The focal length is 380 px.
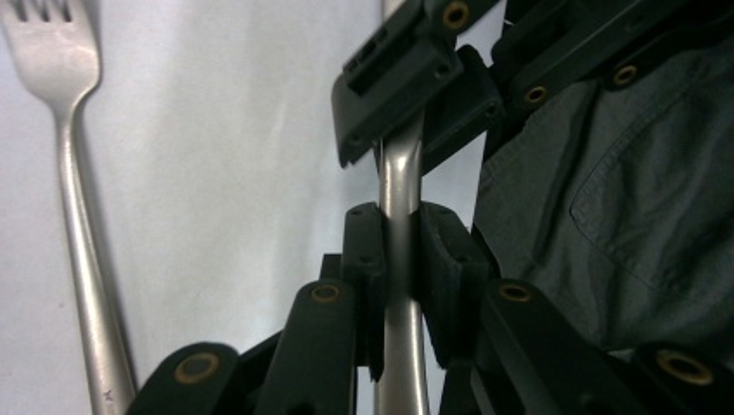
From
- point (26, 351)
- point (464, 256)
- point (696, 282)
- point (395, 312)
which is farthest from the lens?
point (696, 282)

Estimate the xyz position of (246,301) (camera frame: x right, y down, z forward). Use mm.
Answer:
(-43, 35, 136)

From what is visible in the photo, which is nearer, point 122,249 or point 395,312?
point 395,312

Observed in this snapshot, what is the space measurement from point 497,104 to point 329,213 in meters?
0.080

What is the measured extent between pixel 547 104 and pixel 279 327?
8.14 inches

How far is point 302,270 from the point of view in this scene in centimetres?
14.2

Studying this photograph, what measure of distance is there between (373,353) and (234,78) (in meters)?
0.110

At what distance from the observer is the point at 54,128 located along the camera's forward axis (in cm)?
12.0

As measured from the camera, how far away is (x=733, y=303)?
0.211 meters

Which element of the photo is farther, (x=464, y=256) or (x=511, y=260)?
(x=511, y=260)

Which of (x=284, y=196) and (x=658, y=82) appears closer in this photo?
(x=284, y=196)

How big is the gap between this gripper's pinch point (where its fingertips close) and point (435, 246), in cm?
3.4

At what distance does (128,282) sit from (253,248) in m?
0.042

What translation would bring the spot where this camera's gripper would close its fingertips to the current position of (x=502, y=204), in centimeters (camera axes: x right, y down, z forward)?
(7.0, -0.8, 10.8)

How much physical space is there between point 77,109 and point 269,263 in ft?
0.266

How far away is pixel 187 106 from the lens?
0.131 meters

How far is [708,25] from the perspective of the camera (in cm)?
7.6

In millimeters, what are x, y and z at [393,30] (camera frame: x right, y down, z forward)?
(6, -35, 74)

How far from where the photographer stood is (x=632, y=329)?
0.737 ft

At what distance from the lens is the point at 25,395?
118 mm

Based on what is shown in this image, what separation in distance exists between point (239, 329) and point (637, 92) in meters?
0.270

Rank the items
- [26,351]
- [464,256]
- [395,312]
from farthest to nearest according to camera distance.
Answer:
1. [26,351]
2. [395,312]
3. [464,256]

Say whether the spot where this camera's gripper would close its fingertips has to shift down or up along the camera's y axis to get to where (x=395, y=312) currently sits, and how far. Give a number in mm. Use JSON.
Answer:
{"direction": "down", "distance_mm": 19}

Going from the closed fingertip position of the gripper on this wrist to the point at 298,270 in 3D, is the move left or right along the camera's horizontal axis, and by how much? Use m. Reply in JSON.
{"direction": "left", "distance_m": 0.036}

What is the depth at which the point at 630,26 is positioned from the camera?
0.249 ft

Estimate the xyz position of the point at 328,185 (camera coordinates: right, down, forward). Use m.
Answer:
(-0.014, -0.008, 0.145)

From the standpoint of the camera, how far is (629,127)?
23.6 centimetres
